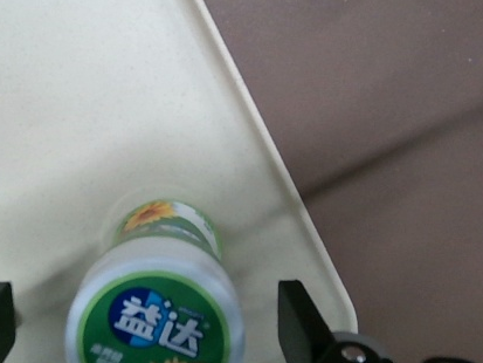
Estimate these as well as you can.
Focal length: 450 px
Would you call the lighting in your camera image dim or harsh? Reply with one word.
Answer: Dim
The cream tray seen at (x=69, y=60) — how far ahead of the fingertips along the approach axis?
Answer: about 0.065 meters
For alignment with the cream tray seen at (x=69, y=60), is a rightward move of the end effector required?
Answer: no
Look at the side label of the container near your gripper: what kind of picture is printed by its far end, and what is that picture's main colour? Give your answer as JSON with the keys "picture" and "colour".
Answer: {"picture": "flower", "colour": "yellow"}
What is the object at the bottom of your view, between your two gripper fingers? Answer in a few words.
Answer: a bottle of chewing gum
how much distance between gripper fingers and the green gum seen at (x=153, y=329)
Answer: about 0.024 meters
